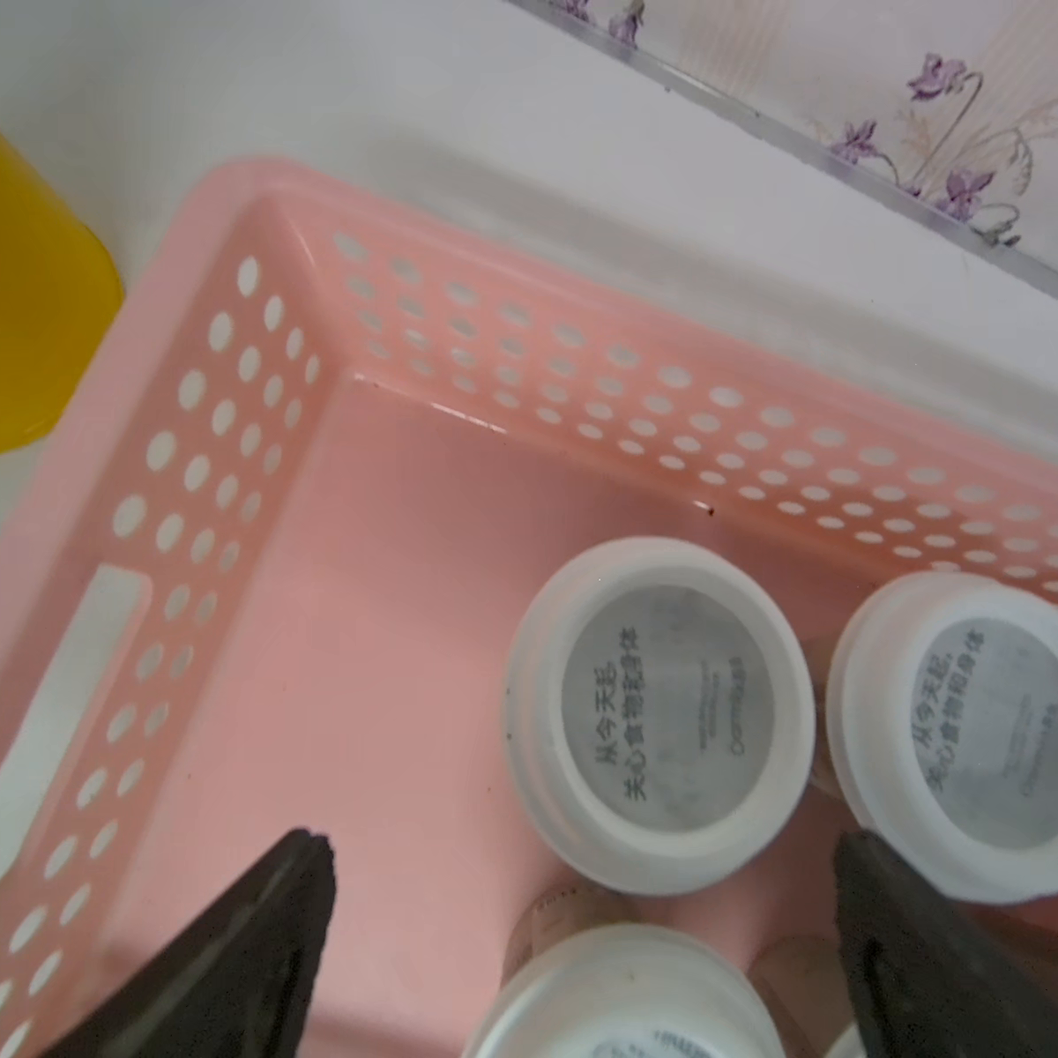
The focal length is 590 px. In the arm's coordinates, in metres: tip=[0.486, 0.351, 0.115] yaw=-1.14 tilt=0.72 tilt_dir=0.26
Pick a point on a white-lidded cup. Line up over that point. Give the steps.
White-lidded cup: at (656, 670)
Spot straight below the gripper: (547, 825)
Offset right in the image ≈ 0.024 m
Offset up in the image ≈ 0.029 m
Image right, in the arm's axes = (cos(yaw), sin(yaw)) = (cos(-1.14), sin(-1.14)) = (0.418, -0.909)
Image up, in the arm's axes = (-sin(yaw), cos(yaw)) = (0.909, 0.418)
Move = offset right × image right + offset up × image up = 0.024 × (0.418, -0.909) + 0.029 × (0.909, 0.418) = (0.036, -0.010) m
Target = tip + move = (0.486, 0.351) + (0.036, -0.010) = (0.522, 0.341) m
Distance to move = √(0.036² + (-0.010)²) = 0.037 m
Lined up already (within 0.02 m)? 0.037 ≥ 0.02, so no
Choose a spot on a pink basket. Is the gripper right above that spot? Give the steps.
Pink basket: at (368, 416)
Spot straight below the gripper: (547, 825)
Offset right in the image ≈ -0.056 m
Offset up in the image ≈ 0.112 m
Image right, in the arm's axes = (cos(yaw), sin(yaw)) = (cos(-1.14), sin(-1.14)) = (0.418, -0.909)
Image up, in the arm's axes = (-sin(yaw), cos(yaw)) = (0.909, 0.418)
Move = offset right × image right + offset up × image up = -0.056 × (0.418, -0.909) + 0.112 × (0.909, 0.418) = (0.078, 0.098) m
Target = tip + move = (0.486, 0.351) + (0.078, 0.098) = (0.564, 0.449) m
Distance to move = √(0.078² + 0.098²) = 0.125 m
Lined up (within 0.02 m)? 0.125 ≥ 0.02, so no
